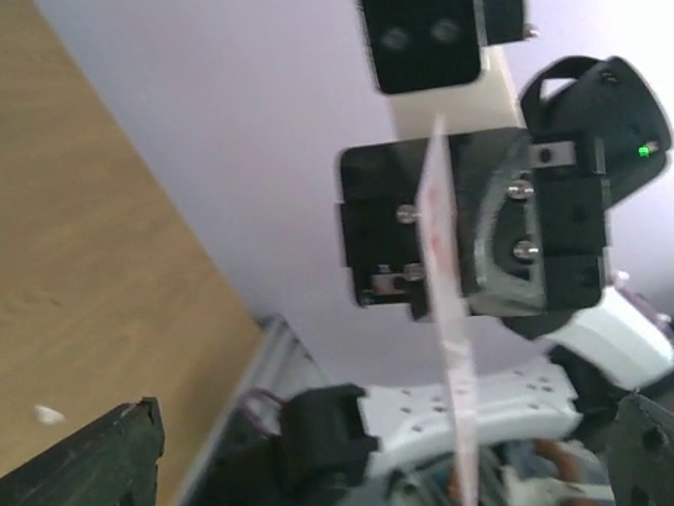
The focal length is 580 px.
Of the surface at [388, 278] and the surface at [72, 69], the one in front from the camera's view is the surface at [388, 278].
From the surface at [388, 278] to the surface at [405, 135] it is 5.8 cm.
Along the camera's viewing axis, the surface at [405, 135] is 22.6 cm out.
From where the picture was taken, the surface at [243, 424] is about 60.5 cm away.
